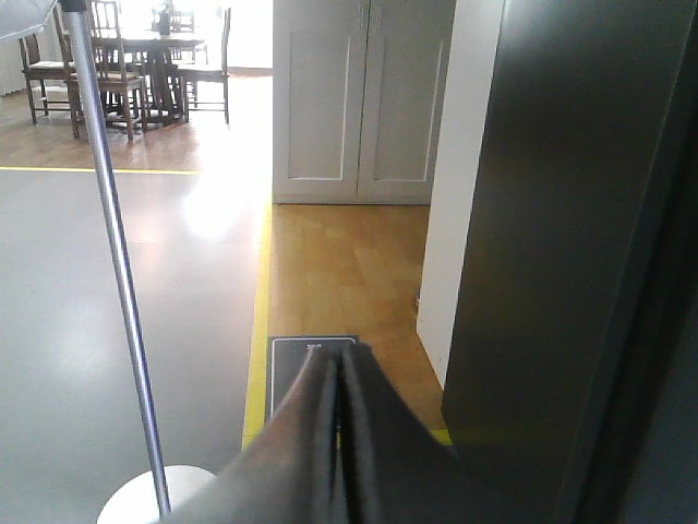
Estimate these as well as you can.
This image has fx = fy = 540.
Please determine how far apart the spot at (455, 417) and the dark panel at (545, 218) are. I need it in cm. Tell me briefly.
About 69.5 centimeters, straight-line.
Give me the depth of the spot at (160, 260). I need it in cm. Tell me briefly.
Close to 240.8 centimeters.
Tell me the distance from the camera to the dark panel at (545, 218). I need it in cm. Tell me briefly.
The dark panel at (545, 218) sits about 90.0 centimeters away.
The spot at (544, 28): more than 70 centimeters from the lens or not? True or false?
True.
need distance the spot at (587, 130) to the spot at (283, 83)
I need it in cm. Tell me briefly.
That's roughly 231.6 centimeters.
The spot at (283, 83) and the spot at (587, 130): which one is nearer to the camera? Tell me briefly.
The spot at (587, 130) is nearer the lens.
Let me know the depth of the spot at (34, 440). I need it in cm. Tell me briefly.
Around 139.2 centimeters.
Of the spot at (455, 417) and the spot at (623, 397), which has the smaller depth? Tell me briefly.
That would be the spot at (623, 397).
